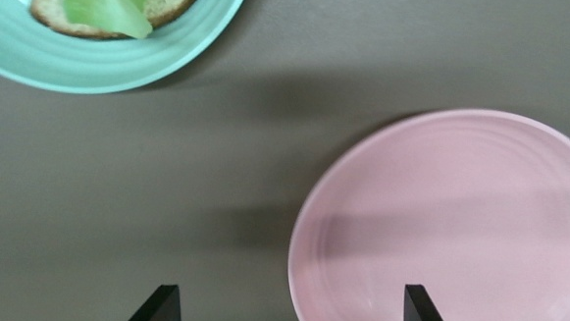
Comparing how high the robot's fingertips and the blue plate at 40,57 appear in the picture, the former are lower.
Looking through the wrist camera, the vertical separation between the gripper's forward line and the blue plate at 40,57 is 108mm up.
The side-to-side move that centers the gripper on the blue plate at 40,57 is 138mm left.
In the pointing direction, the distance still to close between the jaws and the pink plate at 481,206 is 73mm.
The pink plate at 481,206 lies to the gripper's right.
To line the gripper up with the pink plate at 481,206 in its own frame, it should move 112mm right and 21mm up.
